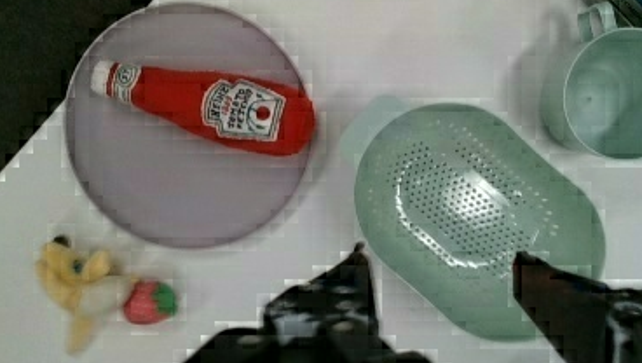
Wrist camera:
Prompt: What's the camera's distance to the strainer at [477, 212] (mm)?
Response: 525 millimetres

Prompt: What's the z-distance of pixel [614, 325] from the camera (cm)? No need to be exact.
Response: 12 centimetres

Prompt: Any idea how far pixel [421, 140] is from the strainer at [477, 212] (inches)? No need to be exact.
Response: 4 inches

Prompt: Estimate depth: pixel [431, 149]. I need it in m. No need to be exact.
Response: 0.52 metres

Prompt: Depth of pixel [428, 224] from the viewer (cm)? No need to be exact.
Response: 53 centimetres

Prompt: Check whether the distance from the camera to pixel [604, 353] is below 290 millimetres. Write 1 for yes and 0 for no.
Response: 1

